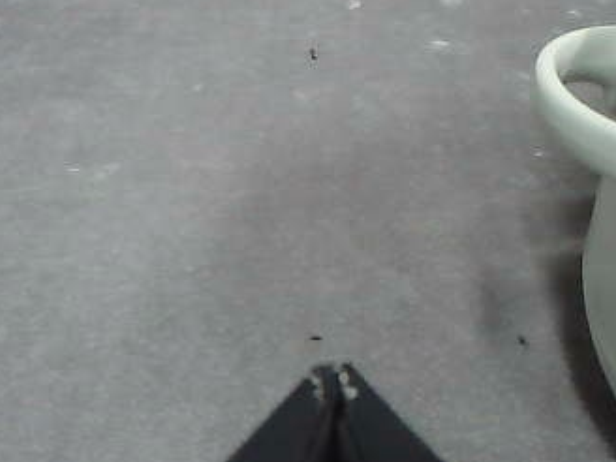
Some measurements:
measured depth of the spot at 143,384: 293 millimetres.
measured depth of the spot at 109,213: 378 millimetres.
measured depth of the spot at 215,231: 364 millimetres.
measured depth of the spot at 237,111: 453 millimetres.
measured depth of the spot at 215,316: 320 millimetres.
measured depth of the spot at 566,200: 374 millimetres.
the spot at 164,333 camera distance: 313 millimetres.
